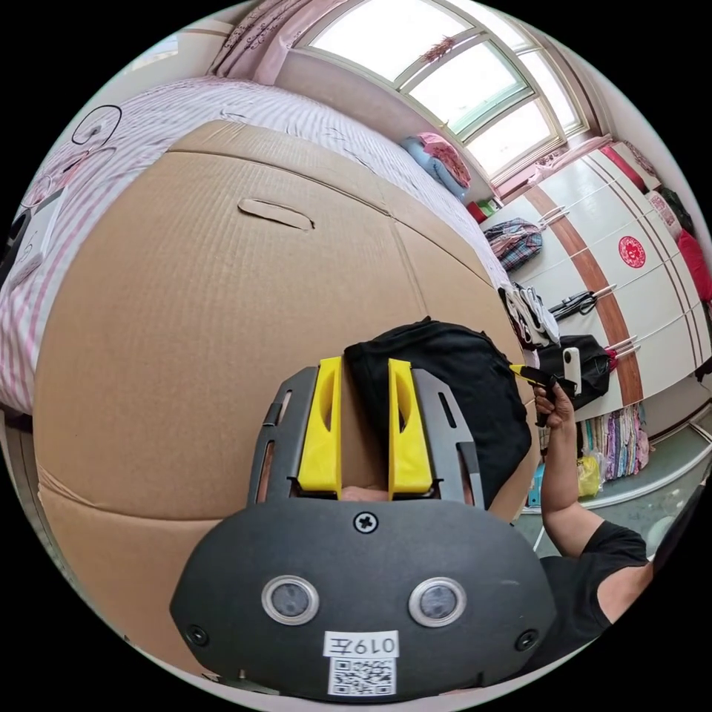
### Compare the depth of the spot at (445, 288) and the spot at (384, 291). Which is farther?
spot at (445, 288)

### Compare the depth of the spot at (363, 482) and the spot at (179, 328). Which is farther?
spot at (363, 482)

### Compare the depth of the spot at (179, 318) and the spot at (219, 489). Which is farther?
spot at (179, 318)

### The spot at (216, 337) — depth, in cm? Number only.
15.9

